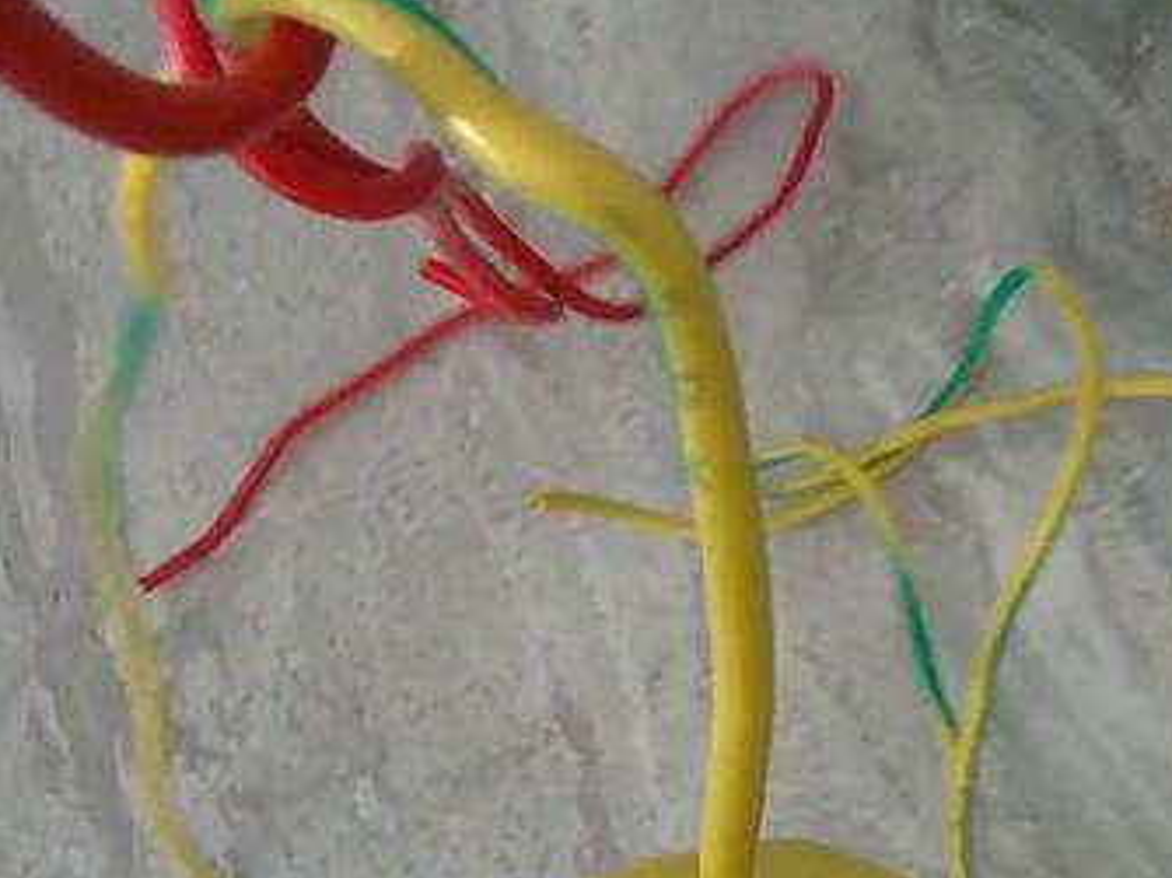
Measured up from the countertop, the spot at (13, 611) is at 0 mm.
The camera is 208 mm above the countertop.
